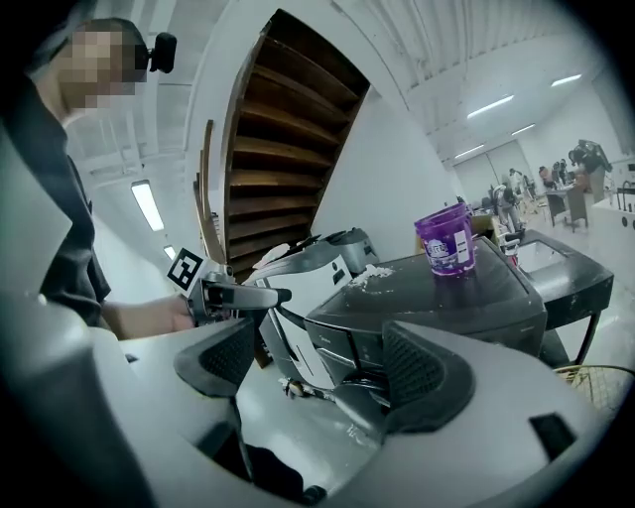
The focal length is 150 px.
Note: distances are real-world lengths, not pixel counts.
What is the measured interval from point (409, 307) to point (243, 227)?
5.161 feet

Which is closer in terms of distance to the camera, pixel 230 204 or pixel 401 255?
pixel 230 204

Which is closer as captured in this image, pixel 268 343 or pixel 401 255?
pixel 268 343

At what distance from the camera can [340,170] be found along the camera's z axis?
1.64 m

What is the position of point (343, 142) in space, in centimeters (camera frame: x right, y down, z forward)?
(30.0, -124.5, 149.8)

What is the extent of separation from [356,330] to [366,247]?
117.2 cm

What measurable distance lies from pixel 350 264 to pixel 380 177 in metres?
0.97

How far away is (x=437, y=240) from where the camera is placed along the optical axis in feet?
1.11

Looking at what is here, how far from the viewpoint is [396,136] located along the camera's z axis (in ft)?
3.94

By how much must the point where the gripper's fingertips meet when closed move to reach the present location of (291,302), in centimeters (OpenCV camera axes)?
(-12.9, 21.3, 63.3)

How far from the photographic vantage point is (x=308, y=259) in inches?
31.12

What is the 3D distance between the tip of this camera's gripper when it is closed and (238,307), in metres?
0.12

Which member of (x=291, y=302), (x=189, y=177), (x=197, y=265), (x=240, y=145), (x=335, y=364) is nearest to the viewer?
(x=197, y=265)

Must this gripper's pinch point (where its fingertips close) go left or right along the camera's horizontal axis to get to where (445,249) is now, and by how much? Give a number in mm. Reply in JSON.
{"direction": "right", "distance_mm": 344}

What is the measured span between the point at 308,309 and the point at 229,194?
1.06 m

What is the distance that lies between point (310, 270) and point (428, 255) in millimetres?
521

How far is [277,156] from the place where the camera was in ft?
3.76

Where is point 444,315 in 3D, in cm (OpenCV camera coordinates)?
(23.7, 12.2, 21.9)

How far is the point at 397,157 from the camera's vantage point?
4.135 feet

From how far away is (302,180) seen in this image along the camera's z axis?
157.7 centimetres

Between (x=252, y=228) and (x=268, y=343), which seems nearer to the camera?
(x=268, y=343)

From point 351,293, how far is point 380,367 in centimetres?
28.7

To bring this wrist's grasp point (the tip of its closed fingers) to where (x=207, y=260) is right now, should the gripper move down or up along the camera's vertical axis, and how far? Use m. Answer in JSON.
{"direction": "up", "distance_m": 0.039}

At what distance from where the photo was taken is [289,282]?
0.73 meters

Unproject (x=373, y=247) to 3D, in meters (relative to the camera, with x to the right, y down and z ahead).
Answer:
(0.599, -0.029, 1.552)

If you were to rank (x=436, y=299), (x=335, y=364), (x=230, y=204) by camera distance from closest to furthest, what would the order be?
(x=436, y=299) → (x=335, y=364) → (x=230, y=204)

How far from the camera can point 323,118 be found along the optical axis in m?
1.20
